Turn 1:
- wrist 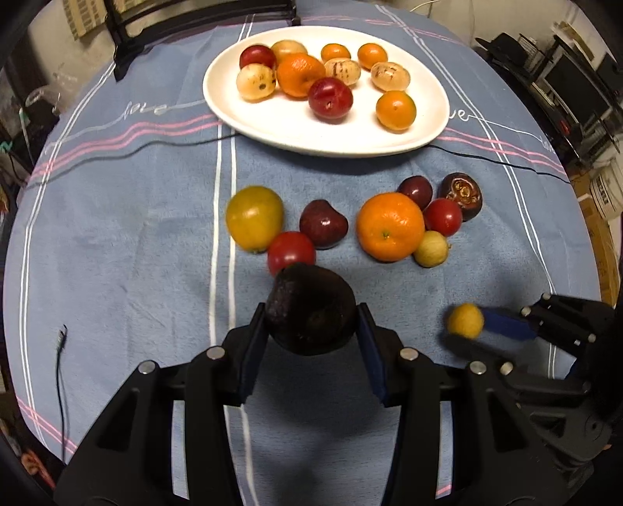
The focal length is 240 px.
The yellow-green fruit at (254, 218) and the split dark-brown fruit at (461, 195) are 161 mm apart.
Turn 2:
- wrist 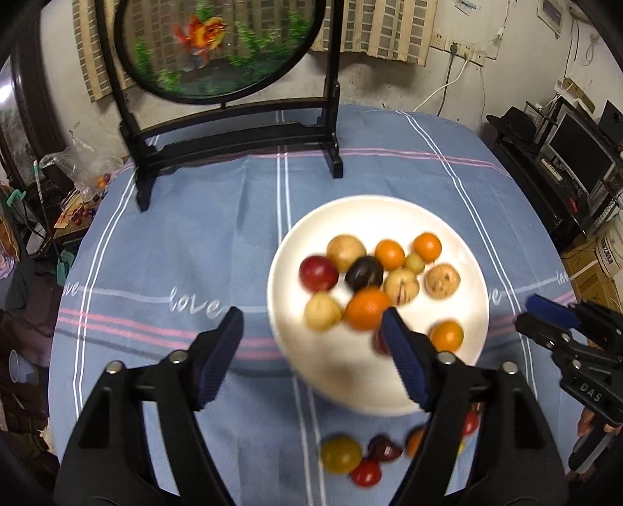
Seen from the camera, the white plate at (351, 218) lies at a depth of 297 mm.
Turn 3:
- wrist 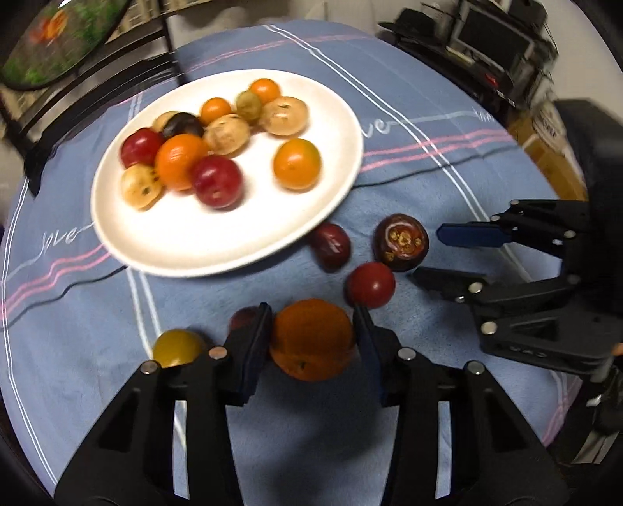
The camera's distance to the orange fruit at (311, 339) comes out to 101 mm.
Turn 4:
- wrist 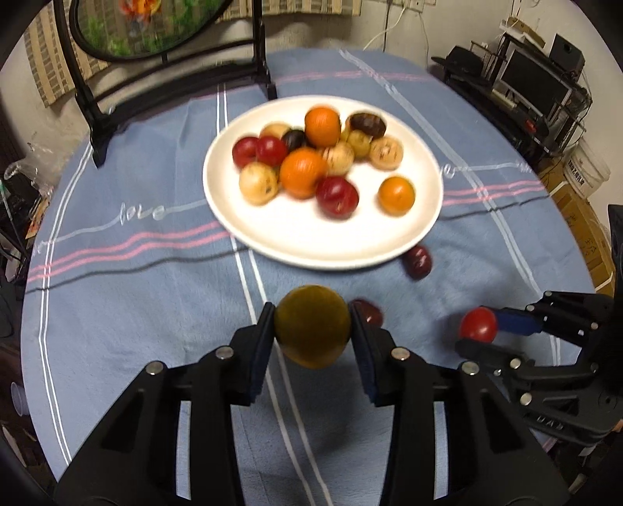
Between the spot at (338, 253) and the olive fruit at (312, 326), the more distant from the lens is the spot at (338, 253).
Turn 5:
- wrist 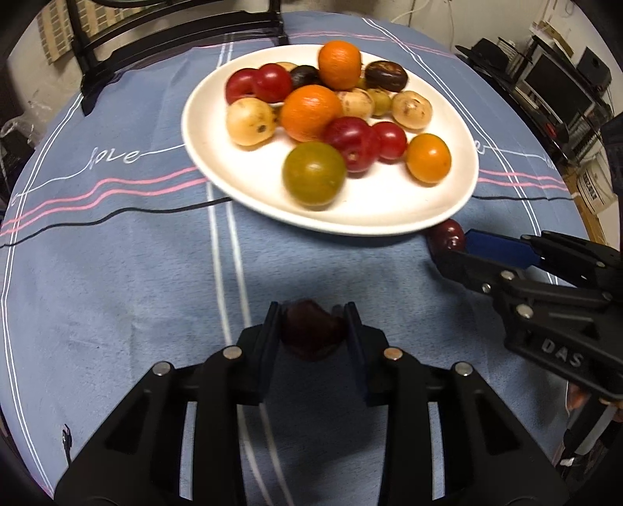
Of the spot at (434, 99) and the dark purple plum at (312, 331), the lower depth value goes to the dark purple plum at (312, 331).
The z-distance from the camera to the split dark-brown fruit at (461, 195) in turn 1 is 165 mm.
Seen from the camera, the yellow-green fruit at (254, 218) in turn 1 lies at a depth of 136 mm.
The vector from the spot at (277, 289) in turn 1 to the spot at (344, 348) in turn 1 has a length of 68 mm.
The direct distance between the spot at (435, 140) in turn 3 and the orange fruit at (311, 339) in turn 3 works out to 246 mm.
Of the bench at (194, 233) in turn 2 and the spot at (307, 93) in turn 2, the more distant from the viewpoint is the spot at (307, 93) in turn 2.
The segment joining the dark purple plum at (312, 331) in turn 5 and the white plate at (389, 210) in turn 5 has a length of 98 mm.
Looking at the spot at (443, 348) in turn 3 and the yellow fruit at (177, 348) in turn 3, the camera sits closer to the yellow fruit at (177, 348) in turn 3.
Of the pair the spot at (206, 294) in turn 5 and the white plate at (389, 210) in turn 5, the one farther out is the white plate at (389, 210) in turn 5.
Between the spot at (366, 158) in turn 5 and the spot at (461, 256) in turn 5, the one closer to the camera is the spot at (461, 256) in turn 5.
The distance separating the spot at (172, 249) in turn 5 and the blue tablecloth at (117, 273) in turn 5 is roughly 49 mm.
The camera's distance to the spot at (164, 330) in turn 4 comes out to 170 mm.
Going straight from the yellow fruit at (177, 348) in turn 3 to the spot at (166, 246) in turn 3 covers 80 mm.
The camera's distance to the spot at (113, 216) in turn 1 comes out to 158 mm.
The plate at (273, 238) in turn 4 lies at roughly 208 mm from the camera.
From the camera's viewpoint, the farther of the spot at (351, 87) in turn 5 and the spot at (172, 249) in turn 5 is the spot at (351, 87) in turn 5.
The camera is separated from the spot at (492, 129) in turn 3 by 255 mm.
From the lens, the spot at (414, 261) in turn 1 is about 161 mm away.
